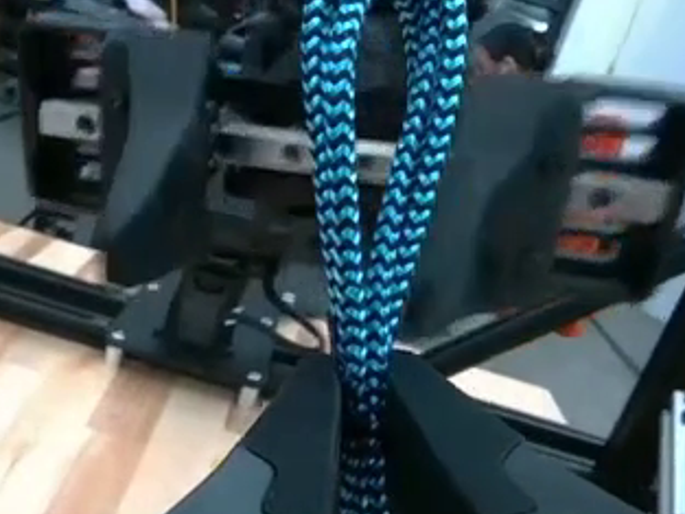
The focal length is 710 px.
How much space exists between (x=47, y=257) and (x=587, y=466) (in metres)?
0.517

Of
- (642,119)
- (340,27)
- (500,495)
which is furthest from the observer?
(642,119)

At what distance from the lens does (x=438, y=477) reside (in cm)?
6.9

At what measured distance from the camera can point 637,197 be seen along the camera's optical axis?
18.3cm

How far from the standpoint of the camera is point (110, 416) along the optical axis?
0.469 metres

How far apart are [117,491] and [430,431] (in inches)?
14.71

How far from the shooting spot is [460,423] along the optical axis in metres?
0.081

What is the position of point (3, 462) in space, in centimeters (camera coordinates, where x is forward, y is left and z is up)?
(39.1, 19.5, -11.9)

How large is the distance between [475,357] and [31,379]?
1.072 ft

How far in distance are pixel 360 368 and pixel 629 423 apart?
1.790 ft

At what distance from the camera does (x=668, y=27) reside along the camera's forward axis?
4083 mm

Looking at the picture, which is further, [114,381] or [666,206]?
[114,381]

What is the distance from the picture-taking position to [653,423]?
0.567m

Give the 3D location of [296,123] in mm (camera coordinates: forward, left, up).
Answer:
(194, 13, 36)

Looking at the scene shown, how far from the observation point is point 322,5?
94 millimetres

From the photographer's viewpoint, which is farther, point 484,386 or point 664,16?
point 664,16

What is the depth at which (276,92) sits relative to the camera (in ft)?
0.624
